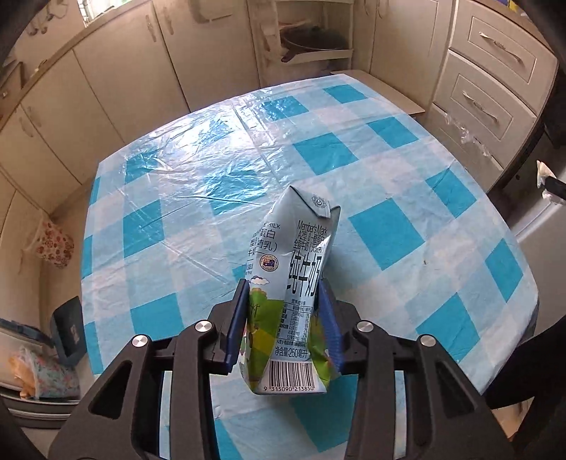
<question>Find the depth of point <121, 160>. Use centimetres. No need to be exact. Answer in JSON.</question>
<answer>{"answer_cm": 26}</answer>
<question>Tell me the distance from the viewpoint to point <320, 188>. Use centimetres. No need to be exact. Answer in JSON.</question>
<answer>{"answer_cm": 21}</answer>
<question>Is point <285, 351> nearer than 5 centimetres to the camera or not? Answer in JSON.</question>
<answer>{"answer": false}</answer>
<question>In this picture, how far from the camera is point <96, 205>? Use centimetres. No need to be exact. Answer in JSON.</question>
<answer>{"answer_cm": 22}</answer>
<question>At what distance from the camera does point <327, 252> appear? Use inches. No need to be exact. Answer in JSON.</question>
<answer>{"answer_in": 5}</answer>
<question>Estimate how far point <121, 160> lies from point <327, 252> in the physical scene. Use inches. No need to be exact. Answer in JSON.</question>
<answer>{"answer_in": 13}</answer>
